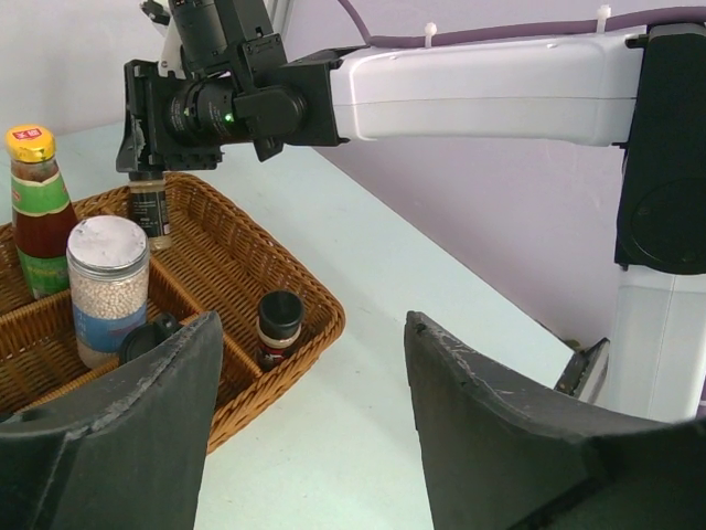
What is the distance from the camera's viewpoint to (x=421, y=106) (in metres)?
0.302

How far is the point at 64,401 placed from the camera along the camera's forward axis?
77 millimetres

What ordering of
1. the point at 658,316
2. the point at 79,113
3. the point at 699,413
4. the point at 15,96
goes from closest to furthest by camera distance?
the point at 658,316 → the point at 699,413 → the point at 15,96 → the point at 79,113

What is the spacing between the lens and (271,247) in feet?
1.748

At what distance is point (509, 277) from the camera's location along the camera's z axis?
0.772 m

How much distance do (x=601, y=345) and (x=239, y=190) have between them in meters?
0.573

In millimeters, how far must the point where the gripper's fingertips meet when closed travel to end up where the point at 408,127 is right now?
202

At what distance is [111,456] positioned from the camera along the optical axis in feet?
0.215

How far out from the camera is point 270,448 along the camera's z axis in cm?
44.0

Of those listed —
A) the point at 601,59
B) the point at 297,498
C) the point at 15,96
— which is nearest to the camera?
the point at 601,59

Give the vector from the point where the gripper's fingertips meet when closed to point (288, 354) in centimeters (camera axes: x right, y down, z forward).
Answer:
(-4.9, 6.7, 29.9)

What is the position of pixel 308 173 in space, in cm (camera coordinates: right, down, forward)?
(-7.4, -14.7, 76.4)

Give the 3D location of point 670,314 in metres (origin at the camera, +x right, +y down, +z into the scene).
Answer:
(0.192, 0.030, 0.301)

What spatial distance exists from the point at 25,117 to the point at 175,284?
352 millimetres

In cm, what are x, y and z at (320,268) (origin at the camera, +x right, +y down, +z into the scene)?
(-4.4, 0.5, 62.5)

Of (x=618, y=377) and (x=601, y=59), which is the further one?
(x=618, y=377)

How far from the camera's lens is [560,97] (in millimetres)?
266

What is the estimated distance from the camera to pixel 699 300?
0.952 feet

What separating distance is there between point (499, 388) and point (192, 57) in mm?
358

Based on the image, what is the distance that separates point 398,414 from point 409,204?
407 millimetres

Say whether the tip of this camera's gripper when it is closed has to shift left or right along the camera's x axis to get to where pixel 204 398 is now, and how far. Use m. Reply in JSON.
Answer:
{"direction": "left", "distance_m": 0.025}

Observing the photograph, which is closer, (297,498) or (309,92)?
(309,92)

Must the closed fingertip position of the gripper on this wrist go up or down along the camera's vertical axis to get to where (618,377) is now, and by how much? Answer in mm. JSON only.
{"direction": "down", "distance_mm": 60}

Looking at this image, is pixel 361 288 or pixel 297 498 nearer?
pixel 297 498

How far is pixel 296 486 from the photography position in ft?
1.394

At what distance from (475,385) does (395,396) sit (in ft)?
1.497

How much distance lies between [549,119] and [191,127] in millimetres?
286
